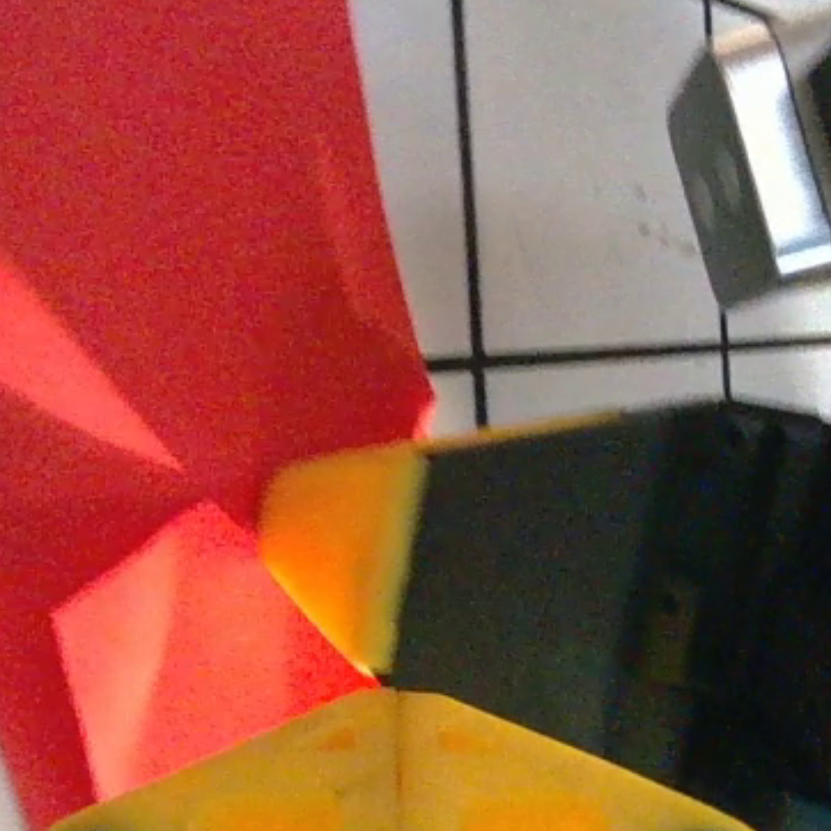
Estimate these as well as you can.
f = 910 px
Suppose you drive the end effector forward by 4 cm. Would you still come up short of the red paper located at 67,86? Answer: Yes
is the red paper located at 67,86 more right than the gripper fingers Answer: No
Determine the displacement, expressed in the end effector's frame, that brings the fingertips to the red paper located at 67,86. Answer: Left: 5.0 cm / up: 5.4 cm / forward: 8.0 cm
